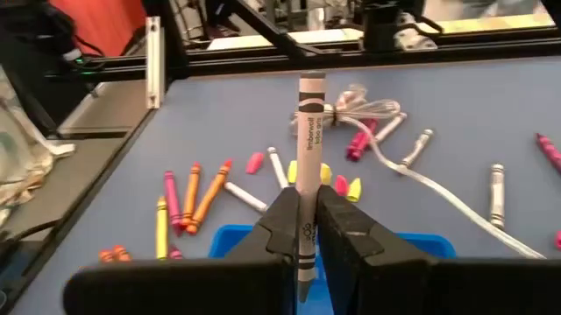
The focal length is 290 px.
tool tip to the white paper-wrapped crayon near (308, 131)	0.03 m
